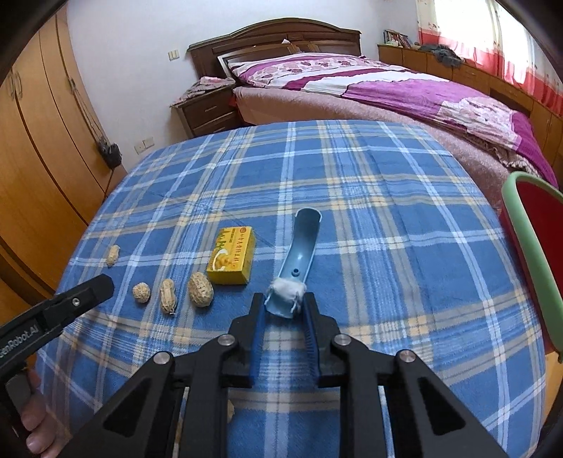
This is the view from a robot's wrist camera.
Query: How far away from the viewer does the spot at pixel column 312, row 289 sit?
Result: 13.9 cm
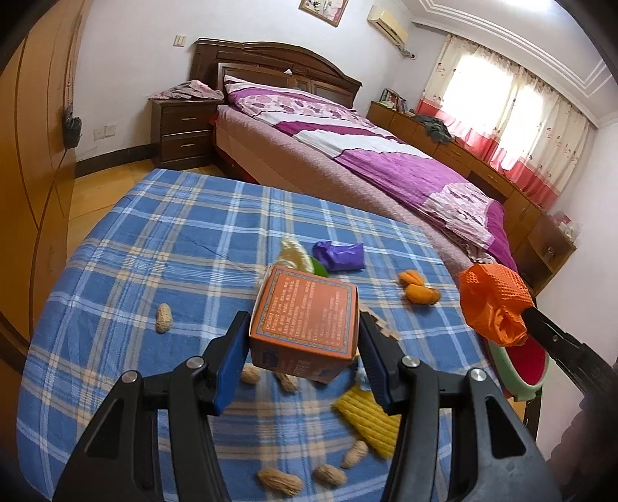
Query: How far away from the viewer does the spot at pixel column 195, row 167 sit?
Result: 151.3 cm
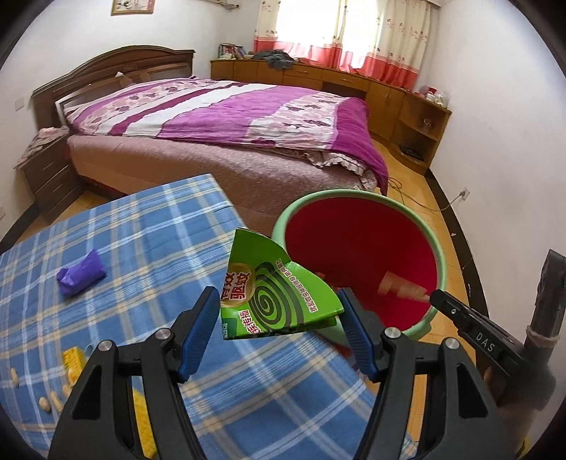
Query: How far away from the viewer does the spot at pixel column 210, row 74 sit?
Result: 254.2 cm
